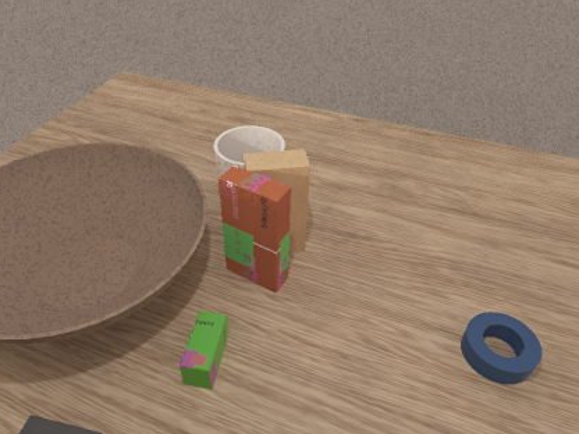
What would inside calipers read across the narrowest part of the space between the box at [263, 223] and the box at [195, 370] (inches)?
2.4
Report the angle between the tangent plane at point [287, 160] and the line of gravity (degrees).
88
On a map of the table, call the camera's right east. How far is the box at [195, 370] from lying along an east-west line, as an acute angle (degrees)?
81
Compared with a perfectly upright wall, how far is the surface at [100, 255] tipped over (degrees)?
90
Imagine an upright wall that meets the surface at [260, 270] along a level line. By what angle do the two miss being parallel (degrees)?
0
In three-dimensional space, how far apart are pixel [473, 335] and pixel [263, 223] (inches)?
7.9
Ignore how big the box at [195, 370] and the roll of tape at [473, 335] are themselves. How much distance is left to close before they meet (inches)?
8.0
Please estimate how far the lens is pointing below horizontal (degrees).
42
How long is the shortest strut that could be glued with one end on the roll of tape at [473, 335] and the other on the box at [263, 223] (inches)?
6.5
